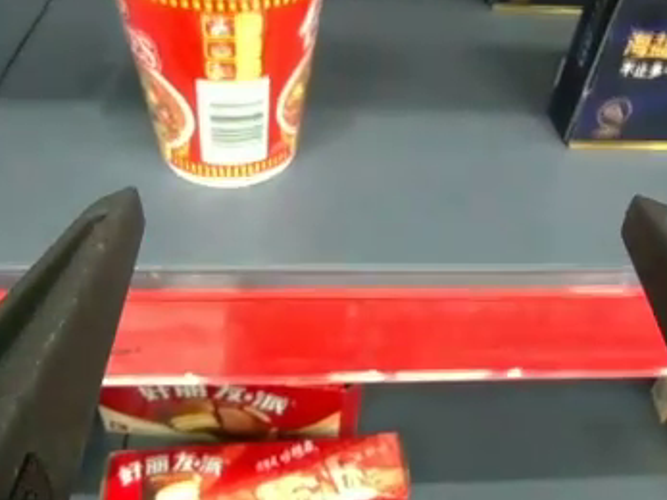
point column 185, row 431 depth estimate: 604 millimeters
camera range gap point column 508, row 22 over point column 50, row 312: 353 millimeters
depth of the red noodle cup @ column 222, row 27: 233 millimeters
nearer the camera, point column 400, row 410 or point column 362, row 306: Point column 362, row 306
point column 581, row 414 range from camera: 661 millimeters
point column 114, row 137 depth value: 313 millimeters
